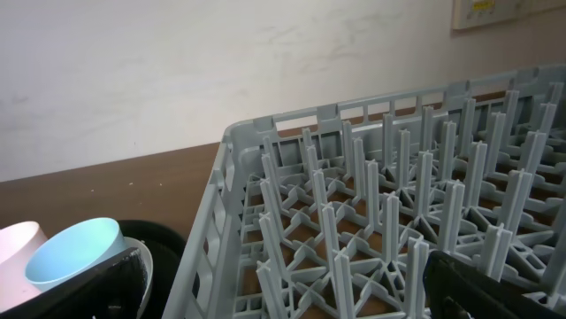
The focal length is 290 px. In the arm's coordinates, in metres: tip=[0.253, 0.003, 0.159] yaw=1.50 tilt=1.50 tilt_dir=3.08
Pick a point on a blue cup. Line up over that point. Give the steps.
Blue cup: pixel (75, 252)
Going straight down, the gripper lands: below the picture
Error right in the picture ≈ -0.227 m
Error up in the picture ≈ 0.134 m
Picture right, in the arm's axes = (cos(yaw), sin(yaw)) = (cos(1.50), sin(1.50)) = (0.071, 0.997)
Picture up, in the arm's axes = (-sin(yaw), cos(yaw)) = (-0.997, 0.071)
Move = error right × picture right + error up × picture up = -0.227 × (0.071, 0.997) + 0.134 × (-0.997, 0.071) = (-0.150, -0.217) m
New position = tip + move = (0.253, 0.003) + (-0.150, -0.217) = (0.103, -0.214) m
Length of the move = √((-0.150)² + (-0.217)²) = 0.264 m
Lined up before the move (within 0.02 m)? 0.264 ≥ 0.02, so no
